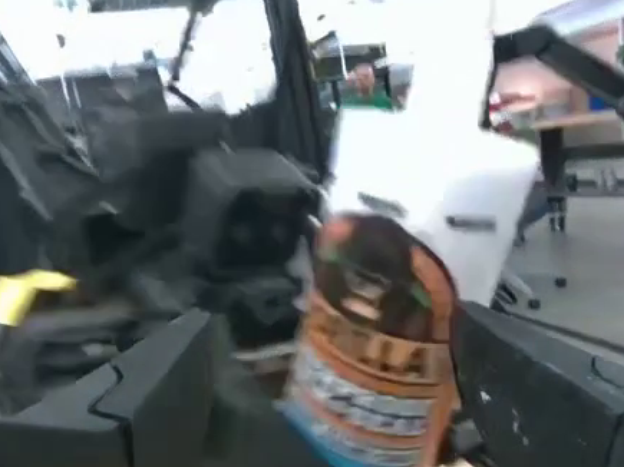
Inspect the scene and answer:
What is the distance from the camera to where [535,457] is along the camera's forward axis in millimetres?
76

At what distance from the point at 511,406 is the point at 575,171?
455.1 cm

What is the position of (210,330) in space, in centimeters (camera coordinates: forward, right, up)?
(9.3, -2.1, -2.0)

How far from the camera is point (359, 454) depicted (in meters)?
0.122

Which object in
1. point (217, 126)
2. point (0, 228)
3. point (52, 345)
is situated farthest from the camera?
point (0, 228)

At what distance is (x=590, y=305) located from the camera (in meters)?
2.633

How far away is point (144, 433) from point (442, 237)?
0.248ft

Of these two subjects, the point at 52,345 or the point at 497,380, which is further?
the point at 52,345

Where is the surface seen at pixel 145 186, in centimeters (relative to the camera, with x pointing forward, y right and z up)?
(23.0, -8.4, 2.4)

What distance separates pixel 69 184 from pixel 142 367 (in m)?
0.293

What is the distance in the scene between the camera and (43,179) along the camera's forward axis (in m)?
0.317

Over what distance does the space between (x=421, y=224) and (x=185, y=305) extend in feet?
0.436

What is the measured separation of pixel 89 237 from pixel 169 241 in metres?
0.058

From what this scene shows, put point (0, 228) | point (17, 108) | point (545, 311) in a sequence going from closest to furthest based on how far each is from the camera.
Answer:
point (17, 108), point (0, 228), point (545, 311)

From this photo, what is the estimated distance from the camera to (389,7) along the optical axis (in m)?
4.638

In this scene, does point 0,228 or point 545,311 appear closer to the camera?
point 0,228

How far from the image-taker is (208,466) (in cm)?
15.4

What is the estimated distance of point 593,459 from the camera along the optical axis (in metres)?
0.064

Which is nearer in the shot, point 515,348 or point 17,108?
point 515,348

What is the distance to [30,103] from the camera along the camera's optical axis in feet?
1.171

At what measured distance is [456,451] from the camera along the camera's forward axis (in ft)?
1.436

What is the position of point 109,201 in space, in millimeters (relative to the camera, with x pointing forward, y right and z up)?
(248, -111, 18)

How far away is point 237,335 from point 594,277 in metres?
3.358
